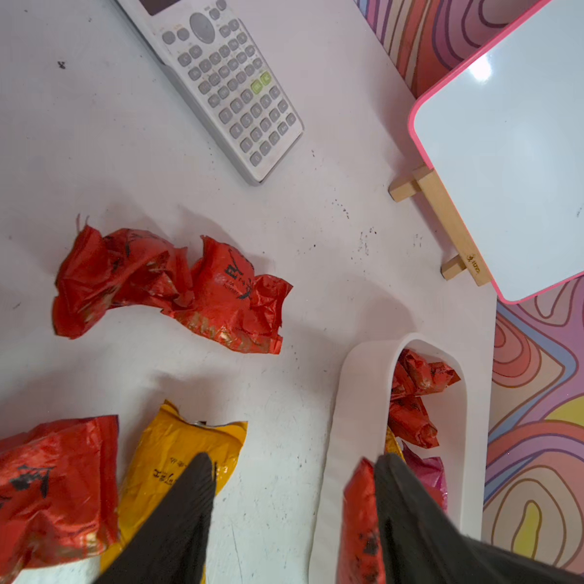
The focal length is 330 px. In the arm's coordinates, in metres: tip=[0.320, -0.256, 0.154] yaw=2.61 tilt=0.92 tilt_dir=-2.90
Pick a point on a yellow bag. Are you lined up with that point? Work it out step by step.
Yellow bag: at (173, 439)
Going straight down, the gripper lands at: (134, 399)
Error right in the image ≈ 0.012 m
Error up in the image ≈ -0.017 m
Image right, in the arm's axes = (cos(yaw), sin(yaw)) = (cos(2.61), sin(2.61)) = (-0.862, 0.507)
Image up, in the arm's axes = (-sin(yaw), cos(yaw)) = (-0.507, -0.862)
Move = error right · image right + error up · image up = 0.012 · (-0.862, 0.507) + (-0.017) · (-0.507, -0.862) = (-0.002, 0.021) m
Target = tip + move = (0.320, -0.256) + (-0.002, 0.021) = (0.318, -0.235) m
Length of the move = √((-0.002)² + 0.021²) = 0.021 m
Lined up (within 0.02 m)? 0.021 ≥ 0.02, so no
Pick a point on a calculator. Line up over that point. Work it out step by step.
Calculator: at (212, 62)
Going straight down, the gripper lands at: (134, 399)
Error right in the image ≈ 0.034 m
Error up in the image ≈ 0.215 m
Image right, in the arm's axes = (cos(yaw), sin(yaw)) = (cos(2.61), sin(2.61)) = (-0.862, 0.507)
Image up, in the arm's axes = (-sin(yaw), cos(yaw)) = (-0.507, -0.862)
Move = error right · image right + error up · image up = 0.034 · (-0.862, 0.507) + 0.215 · (-0.507, -0.862) = (-0.138, -0.168) m
Target = tip + move = (0.320, -0.256) + (-0.138, -0.168) = (0.182, -0.424) m
Length of the move = √((-0.138)² + (-0.168)²) = 0.217 m
Lined up to begin with (within 0.02 m)? 0.217 ≥ 0.02, so no
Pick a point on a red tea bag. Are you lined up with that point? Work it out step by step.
Red tea bag: at (410, 424)
Going straight down, the gripper lands at: (134, 399)
Error right in the image ≈ 0.252 m
Error up in the image ≈ -0.049 m
Image right, in the arm's axes = (cos(yaw), sin(yaw)) = (cos(2.61), sin(2.61)) = (-0.862, 0.507)
Image up, in the arm's axes = (-sin(yaw), cos(yaw)) = (-0.507, -0.862)
Move = error right · image right + error up · image up = 0.252 · (-0.862, 0.507) + (-0.049) · (-0.507, -0.862) = (-0.192, 0.170) m
Target = tip + move = (0.320, -0.256) + (-0.192, 0.170) = (0.128, -0.086) m
Length of the move = √((-0.192)² + 0.170²) = 0.256 m
Lined up (within 0.02 m)? 0.256 ≥ 0.02, so no
